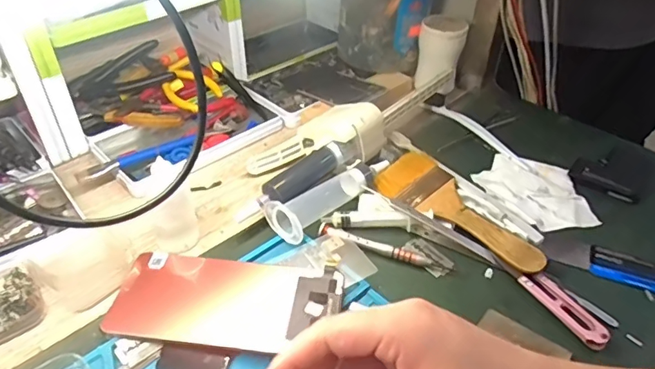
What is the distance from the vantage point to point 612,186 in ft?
1.52

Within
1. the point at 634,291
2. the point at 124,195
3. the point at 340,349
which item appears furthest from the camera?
the point at 124,195

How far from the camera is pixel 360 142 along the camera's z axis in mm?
469

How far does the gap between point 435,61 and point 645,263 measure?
0.31 metres

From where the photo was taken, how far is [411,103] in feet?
1.75

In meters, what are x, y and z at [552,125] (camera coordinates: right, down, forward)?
(0.252, -0.066, 0.559)

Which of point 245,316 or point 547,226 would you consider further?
point 547,226

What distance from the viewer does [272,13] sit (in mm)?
727

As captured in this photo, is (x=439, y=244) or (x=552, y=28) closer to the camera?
(x=439, y=244)

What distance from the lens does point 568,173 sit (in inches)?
18.81

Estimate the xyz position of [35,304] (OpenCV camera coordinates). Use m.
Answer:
(-0.208, 0.086, 0.357)

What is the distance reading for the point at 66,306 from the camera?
14.32 inches

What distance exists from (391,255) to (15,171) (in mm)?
341

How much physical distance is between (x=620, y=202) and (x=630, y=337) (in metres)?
0.15

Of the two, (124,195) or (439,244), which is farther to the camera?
(124,195)

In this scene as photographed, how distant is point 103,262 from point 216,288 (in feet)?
0.33

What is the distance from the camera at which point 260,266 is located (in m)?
0.38

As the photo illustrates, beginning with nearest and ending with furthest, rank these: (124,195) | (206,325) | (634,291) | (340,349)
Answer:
(340,349) < (206,325) < (634,291) < (124,195)

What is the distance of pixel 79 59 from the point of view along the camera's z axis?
54.8 cm

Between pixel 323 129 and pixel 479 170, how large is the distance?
159mm

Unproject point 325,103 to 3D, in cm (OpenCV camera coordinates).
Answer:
(-0.3, -9.0, 55.7)

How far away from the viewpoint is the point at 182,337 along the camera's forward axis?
336 millimetres

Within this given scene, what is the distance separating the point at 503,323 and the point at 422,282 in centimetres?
6.6
